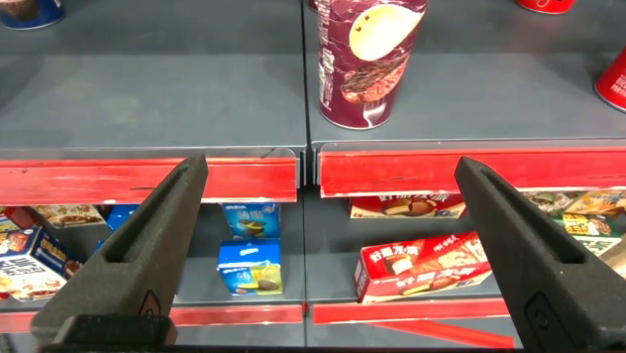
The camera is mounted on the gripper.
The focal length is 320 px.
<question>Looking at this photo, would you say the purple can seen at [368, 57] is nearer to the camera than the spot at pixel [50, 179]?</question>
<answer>Yes.</answer>
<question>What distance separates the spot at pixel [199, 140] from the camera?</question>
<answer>28.9 cm.</answer>
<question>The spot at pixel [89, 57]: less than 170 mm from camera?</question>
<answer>No.</answer>
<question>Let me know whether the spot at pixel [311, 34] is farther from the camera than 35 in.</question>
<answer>No.</answer>
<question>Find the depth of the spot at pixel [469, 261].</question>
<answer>51.8 cm.</answer>
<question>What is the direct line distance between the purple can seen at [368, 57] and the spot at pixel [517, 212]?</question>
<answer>15.8 cm.</answer>
